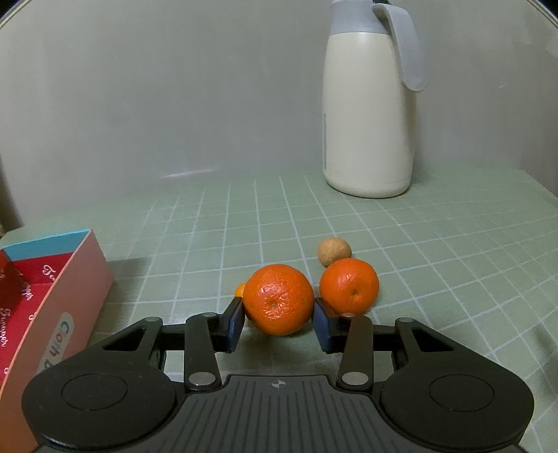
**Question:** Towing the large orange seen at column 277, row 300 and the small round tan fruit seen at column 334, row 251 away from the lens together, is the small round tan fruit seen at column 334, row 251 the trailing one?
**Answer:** No

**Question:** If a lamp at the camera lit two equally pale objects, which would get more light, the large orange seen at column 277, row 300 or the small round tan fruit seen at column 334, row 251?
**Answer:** The large orange

